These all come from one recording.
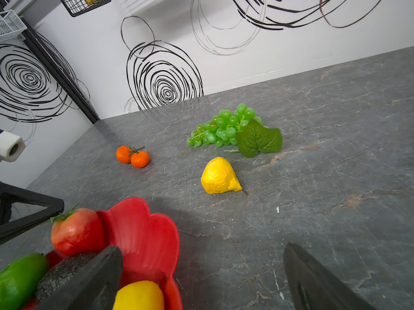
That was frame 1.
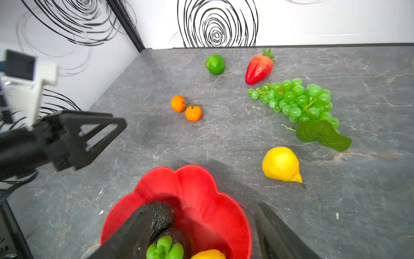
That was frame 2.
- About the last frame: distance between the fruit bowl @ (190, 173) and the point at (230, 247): 11.8 cm
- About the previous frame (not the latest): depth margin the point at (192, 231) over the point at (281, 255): 5.6 cm
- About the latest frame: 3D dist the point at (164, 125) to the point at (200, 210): 22.8 cm
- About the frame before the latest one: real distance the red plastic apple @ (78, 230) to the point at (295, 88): 50.0 cm
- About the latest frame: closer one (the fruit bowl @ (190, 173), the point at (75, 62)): The fruit bowl @ (190, 173)
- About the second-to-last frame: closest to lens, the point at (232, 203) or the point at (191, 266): The point at (191, 266)
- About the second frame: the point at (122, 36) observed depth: 68.8 cm
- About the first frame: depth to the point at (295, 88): 42.5 cm
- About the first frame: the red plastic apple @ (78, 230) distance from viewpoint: 23.1 cm
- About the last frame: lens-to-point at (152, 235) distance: 22.4 cm
